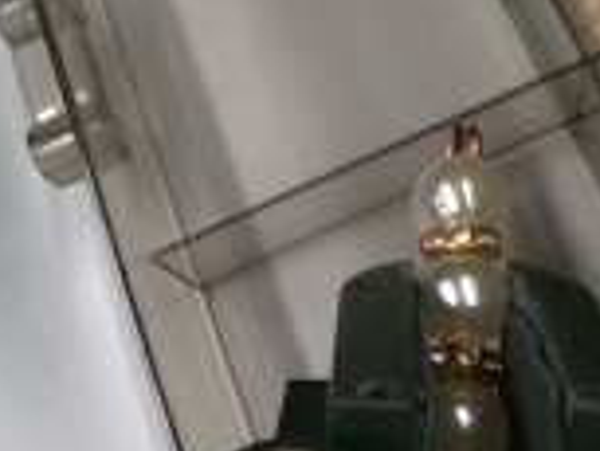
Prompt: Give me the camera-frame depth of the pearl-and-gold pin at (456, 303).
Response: 88 mm

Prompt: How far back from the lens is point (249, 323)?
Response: 136 mm

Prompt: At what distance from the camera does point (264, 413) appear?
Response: 131 mm

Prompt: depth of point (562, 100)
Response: 134 mm

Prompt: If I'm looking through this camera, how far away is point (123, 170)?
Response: 150 mm

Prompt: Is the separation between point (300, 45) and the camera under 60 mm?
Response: no

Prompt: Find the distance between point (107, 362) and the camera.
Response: 139 mm

